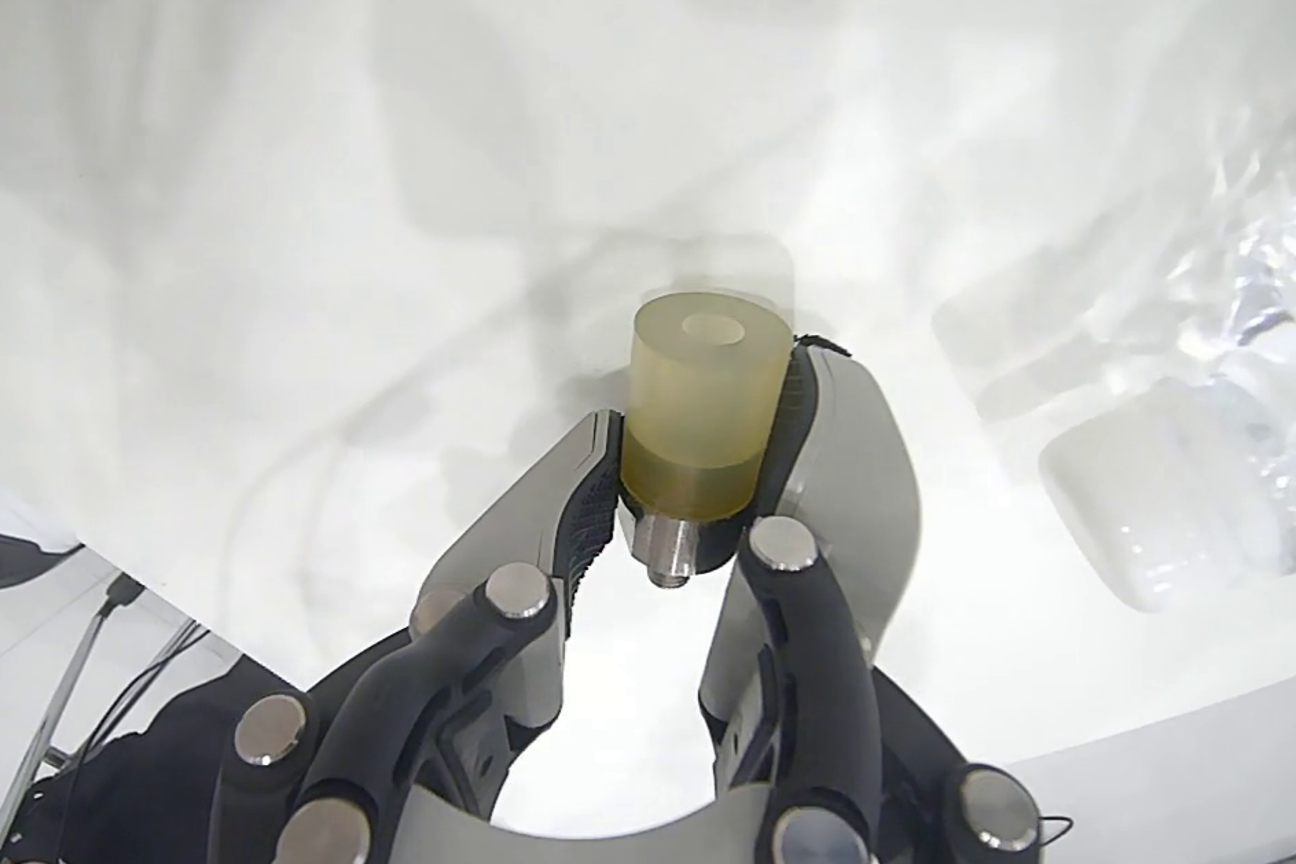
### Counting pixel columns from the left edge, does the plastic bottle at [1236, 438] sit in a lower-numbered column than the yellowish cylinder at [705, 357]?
No.

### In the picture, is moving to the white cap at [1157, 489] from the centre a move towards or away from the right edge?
Towards.

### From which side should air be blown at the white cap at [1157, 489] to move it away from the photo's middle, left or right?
Left.

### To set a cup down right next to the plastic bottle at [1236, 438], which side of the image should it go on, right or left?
Right.

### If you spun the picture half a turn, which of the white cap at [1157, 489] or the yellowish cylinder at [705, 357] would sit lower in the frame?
The yellowish cylinder.

